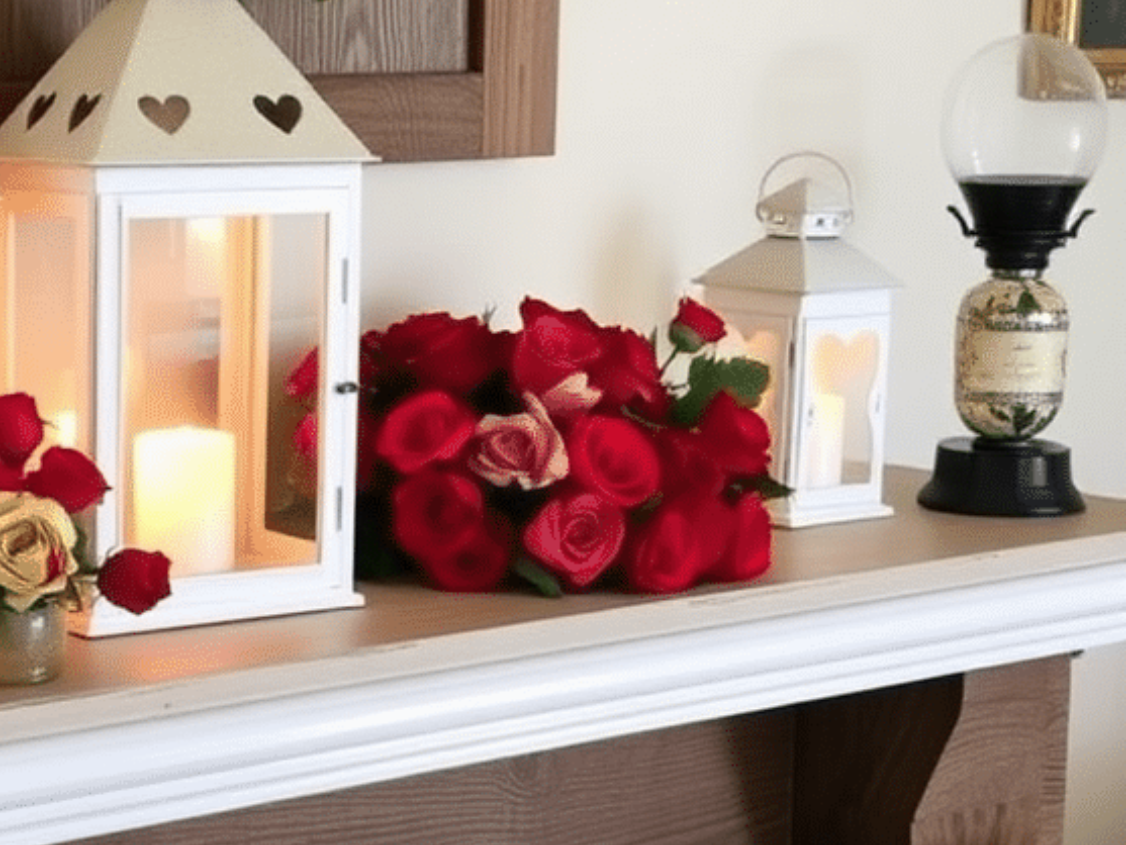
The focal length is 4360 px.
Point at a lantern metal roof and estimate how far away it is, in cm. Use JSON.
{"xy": [174, 69], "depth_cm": 223.2}
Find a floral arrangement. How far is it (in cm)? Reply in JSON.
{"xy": [558, 453], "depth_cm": 234.4}
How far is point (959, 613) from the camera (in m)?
2.450
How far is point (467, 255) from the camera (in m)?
2.609
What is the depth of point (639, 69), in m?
2.688
